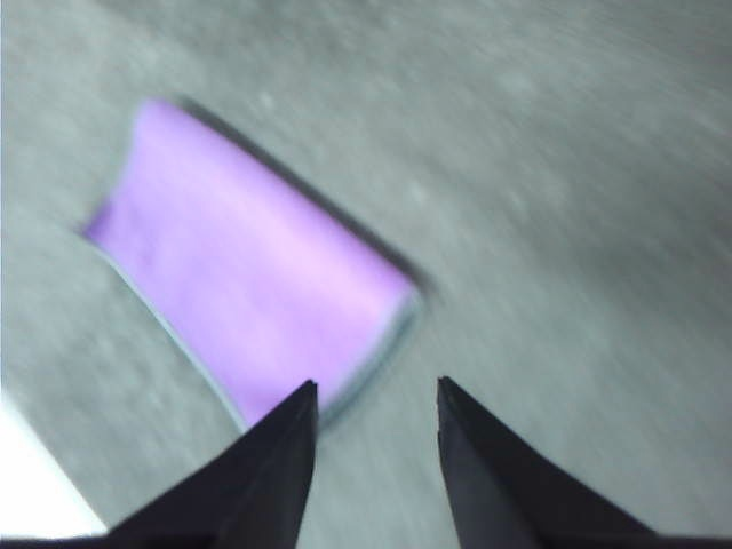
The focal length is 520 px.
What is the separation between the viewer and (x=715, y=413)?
204mm

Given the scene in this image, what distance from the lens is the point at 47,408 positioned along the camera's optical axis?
38.6 cm

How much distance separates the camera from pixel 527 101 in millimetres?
248

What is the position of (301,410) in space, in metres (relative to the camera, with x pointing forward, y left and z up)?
(0.106, 0.015, -0.028)

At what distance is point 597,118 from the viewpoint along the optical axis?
9.20 inches

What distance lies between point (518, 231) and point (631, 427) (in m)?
0.097

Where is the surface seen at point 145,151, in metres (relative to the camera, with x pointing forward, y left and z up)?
(0.342, 0.151, 0.080)

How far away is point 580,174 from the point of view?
9.23 inches

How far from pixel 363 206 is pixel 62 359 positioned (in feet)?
0.871

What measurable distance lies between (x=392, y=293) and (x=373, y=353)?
0.040 m

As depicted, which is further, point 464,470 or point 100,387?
point 100,387

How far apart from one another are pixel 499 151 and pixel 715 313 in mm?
116

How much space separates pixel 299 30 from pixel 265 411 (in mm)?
226

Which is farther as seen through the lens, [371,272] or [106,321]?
[106,321]

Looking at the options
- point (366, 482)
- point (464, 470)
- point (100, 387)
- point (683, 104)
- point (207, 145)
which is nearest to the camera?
point (464, 470)

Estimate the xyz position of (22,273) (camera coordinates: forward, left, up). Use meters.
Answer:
(0.417, 0.284, -0.001)

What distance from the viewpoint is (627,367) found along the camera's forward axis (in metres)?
0.219

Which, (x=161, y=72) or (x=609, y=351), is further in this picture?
(x=161, y=72)

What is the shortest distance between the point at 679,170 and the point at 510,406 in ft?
0.409

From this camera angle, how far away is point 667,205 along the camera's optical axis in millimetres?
218

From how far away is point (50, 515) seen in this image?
37.5cm

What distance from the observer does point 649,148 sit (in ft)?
0.731

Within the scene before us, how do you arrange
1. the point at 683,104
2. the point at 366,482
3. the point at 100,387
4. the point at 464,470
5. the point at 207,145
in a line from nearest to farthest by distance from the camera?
the point at 464,470, the point at 683,104, the point at 366,482, the point at 207,145, the point at 100,387
